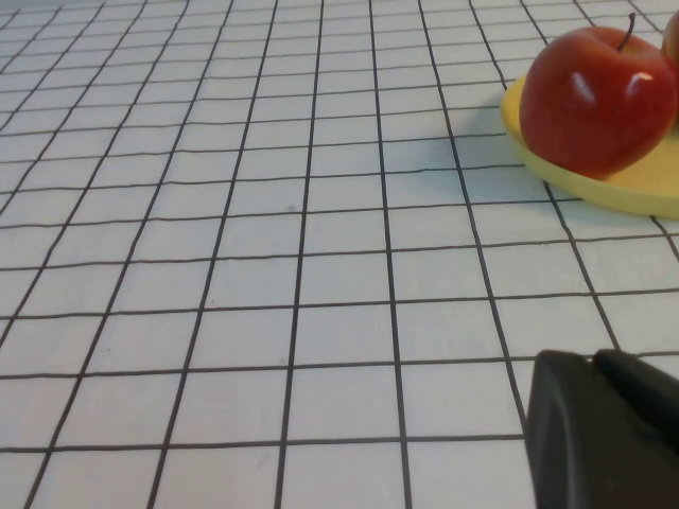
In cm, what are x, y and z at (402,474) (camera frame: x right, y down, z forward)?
(2.6, 8.1, 24.4)

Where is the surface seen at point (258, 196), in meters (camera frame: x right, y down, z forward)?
(-0.047, -0.041, 0.393)

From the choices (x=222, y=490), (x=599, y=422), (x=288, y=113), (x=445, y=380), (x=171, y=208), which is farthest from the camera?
(x=288, y=113)

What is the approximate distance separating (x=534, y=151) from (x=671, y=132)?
108 millimetres

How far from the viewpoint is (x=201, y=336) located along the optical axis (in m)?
0.307

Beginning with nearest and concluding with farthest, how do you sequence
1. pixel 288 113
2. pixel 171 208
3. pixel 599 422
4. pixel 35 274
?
pixel 599 422, pixel 35 274, pixel 171 208, pixel 288 113

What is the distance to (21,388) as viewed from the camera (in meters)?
0.290

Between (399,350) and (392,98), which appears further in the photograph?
(392,98)

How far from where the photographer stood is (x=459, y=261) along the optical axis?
335mm

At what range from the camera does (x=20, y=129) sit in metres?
0.468

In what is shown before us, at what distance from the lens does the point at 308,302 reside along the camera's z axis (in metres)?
0.320

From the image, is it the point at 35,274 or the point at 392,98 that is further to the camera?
the point at 392,98

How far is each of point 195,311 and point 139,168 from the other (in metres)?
0.148

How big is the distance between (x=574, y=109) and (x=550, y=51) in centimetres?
3.7

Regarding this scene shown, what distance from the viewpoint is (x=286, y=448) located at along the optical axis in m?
0.257

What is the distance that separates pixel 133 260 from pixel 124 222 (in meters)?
0.037

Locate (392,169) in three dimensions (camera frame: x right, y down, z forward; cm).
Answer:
(3.6, -6.0, 40.6)

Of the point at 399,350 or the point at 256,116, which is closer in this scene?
the point at 399,350

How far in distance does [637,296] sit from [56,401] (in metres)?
0.270

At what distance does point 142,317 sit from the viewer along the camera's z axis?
1.049 feet

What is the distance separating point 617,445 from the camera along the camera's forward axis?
84 millimetres

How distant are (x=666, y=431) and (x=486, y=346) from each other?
0.671 feet

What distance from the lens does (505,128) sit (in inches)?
15.62
